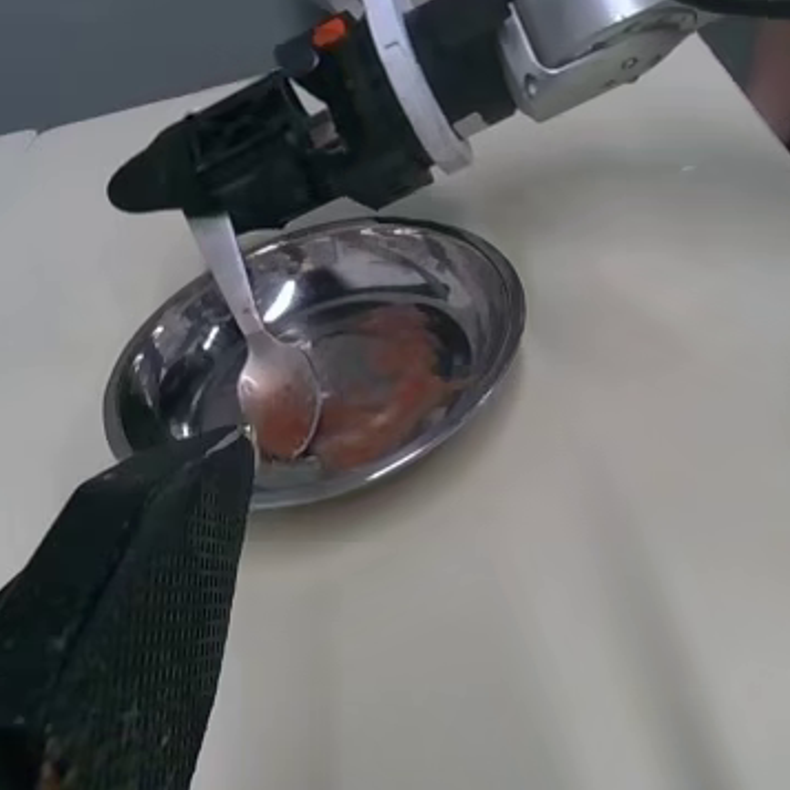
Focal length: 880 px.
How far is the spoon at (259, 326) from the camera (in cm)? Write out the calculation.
Actual size ≈ 8.3 cm
Edge pixels: (231, 224), (296, 456)
Size in pixels = √((296 - 231)² + (456 - 224)²) = 241 px
Distance from the camera = focal length · actual size / size in pixels = 880 · 8.3 / 241 = 30.3 cm
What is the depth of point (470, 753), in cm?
19.7
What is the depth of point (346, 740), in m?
0.205
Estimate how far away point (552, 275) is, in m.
0.324
